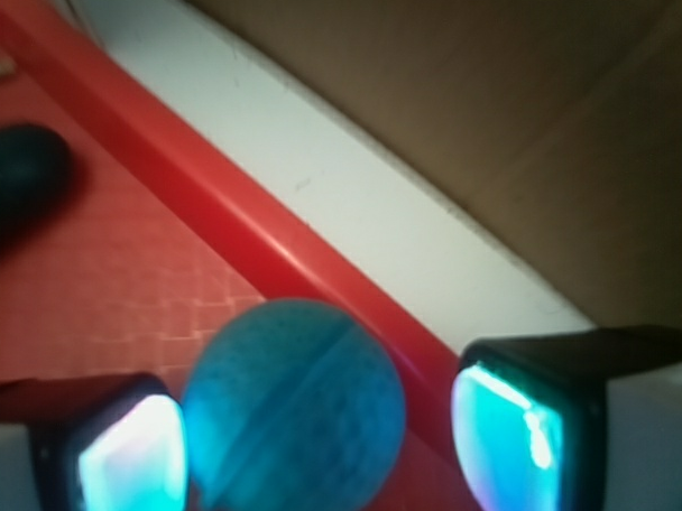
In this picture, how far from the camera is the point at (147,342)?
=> ~9 cm
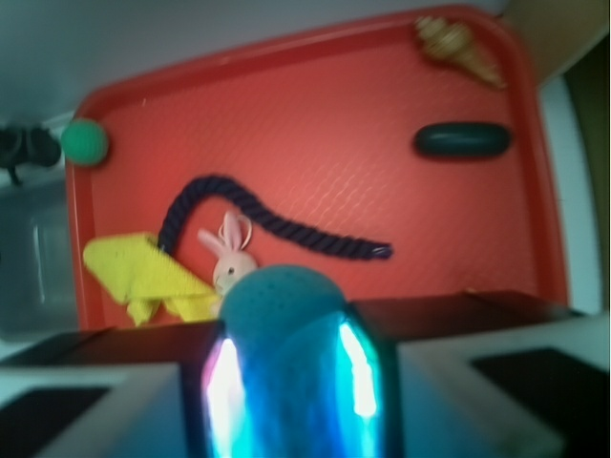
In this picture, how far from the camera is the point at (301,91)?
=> ~28 cm
